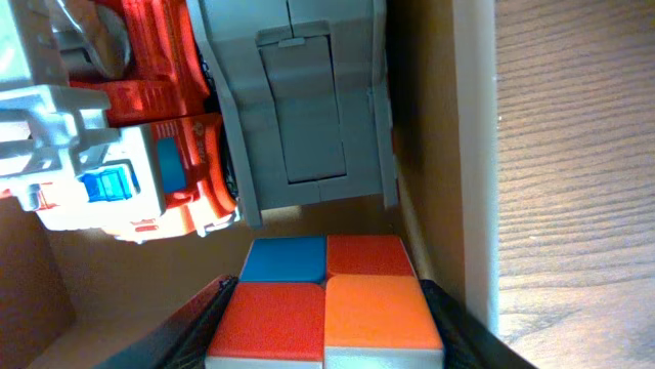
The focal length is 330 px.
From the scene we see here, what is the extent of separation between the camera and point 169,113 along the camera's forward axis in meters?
0.106

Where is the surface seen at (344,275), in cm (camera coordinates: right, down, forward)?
(0.5, 2.4, 8.5)

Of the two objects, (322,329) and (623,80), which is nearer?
(322,329)

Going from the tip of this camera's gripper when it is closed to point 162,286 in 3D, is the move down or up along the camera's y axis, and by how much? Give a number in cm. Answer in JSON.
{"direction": "down", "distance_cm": 2.0}

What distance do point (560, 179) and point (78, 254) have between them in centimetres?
25.3

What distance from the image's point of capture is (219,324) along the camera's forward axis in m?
0.073

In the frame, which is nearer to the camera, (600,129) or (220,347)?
(220,347)

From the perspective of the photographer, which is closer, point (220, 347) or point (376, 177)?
point (220, 347)

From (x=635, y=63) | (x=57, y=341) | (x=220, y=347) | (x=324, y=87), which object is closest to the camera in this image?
(x=220, y=347)

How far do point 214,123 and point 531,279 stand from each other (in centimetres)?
17.9

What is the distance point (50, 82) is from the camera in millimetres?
76

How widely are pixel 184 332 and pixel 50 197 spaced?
66mm

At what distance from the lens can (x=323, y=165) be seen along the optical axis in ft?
0.321

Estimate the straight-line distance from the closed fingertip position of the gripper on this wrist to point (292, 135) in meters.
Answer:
0.049

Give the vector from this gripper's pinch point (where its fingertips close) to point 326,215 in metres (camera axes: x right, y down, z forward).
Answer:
(0.002, -0.018, 0.075)

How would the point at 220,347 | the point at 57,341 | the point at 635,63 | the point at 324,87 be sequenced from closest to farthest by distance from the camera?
the point at 220,347 → the point at 324,87 → the point at 635,63 → the point at 57,341

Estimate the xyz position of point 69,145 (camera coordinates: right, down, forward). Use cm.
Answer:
(-6.1, -0.9, 7.9)

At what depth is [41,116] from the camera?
76 millimetres

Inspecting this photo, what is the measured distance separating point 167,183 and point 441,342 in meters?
0.090

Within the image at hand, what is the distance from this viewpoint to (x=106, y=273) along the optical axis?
17.6 cm

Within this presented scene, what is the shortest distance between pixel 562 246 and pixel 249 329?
17.5 centimetres

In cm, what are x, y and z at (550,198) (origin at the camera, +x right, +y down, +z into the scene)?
(11.5, 0.8, 16.8)

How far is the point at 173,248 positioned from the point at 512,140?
0.179m

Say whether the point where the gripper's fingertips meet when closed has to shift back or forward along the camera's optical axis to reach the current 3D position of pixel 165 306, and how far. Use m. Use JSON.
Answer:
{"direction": "forward", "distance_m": 0.084}

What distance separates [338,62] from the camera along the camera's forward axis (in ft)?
0.279

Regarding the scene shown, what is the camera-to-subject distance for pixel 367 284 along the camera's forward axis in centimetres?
8.1

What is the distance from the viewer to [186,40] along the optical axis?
10.6 cm
